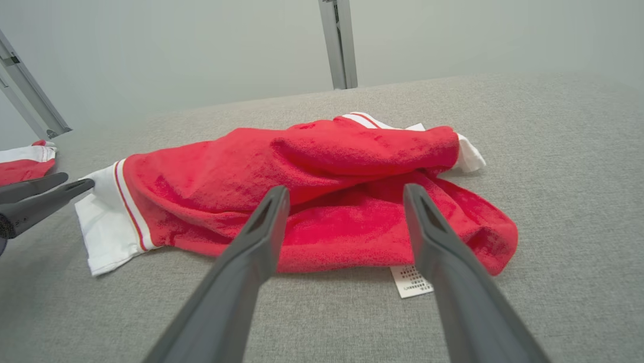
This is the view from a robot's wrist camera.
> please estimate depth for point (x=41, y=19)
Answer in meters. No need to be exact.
It's about 0.81 m away.
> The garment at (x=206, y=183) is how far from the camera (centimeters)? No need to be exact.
The depth is 23 cm.
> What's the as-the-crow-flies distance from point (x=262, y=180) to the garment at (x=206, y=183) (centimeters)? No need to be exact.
It's about 5 cm.
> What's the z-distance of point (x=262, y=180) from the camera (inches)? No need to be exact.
It's 9 in away.
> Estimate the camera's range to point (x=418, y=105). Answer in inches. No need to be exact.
Point (x=418, y=105) sits about 15 in away.
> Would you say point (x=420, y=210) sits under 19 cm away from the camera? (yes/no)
Yes
